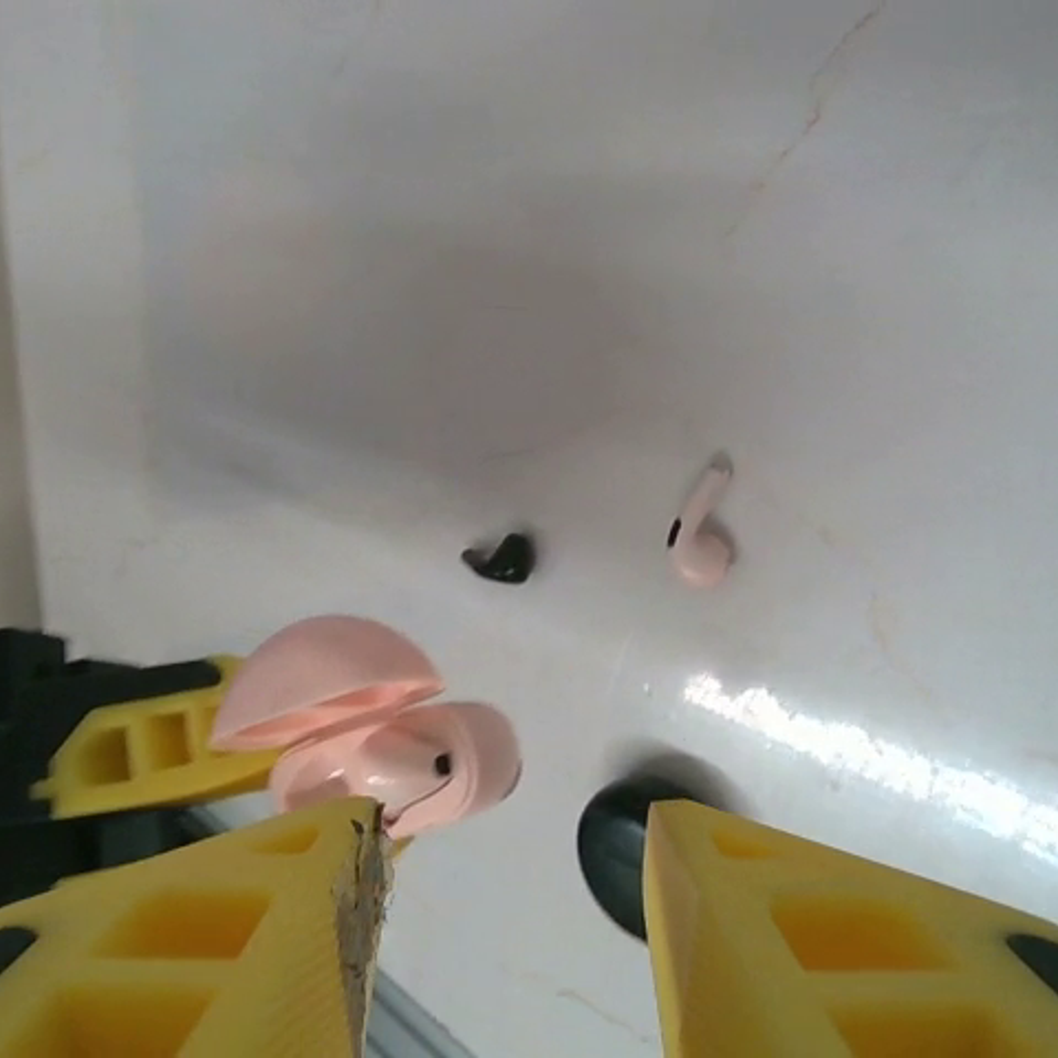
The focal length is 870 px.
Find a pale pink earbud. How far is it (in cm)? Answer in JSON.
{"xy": [699, 556], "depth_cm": 23.1}
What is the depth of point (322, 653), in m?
0.143
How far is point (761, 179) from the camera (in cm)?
20.7
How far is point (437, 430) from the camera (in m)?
0.303
